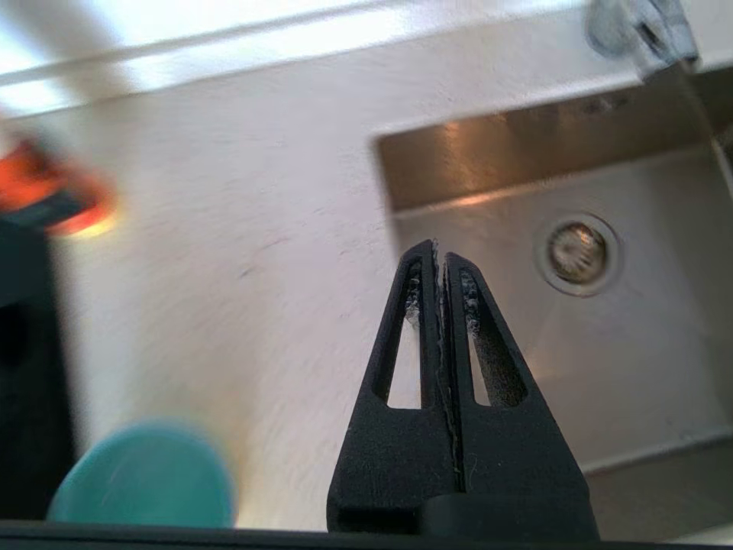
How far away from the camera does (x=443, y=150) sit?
1.649ft

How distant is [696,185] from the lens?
64.7cm

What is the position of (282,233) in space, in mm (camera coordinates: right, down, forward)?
(-69, -35, 422)

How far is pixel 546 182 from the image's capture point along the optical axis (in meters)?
0.654

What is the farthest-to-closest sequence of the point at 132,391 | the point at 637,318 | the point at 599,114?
the point at 637,318 > the point at 599,114 > the point at 132,391

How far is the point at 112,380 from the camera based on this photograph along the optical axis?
0.395 m

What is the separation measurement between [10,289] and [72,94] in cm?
17.5

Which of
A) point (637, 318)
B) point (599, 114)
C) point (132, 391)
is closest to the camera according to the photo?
point (132, 391)

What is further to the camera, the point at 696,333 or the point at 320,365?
the point at 696,333

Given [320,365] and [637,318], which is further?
[637,318]

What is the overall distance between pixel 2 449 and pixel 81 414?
6.4 centimetres

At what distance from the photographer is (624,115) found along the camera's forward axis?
20.62 inches

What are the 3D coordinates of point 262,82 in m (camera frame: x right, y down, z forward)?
(-0.092, -0.172, 0.450)

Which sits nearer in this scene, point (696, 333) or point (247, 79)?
point (247, 79)

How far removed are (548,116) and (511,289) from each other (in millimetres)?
224

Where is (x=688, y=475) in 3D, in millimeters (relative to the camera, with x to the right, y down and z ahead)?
(329, 205, 489)

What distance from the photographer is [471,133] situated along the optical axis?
48.4 cm

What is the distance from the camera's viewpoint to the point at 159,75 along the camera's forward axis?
17.54 inches

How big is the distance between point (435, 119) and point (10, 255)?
37.9 centimetres

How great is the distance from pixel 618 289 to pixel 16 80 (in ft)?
2.203

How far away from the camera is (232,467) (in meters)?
0.380

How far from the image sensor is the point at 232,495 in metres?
0.351
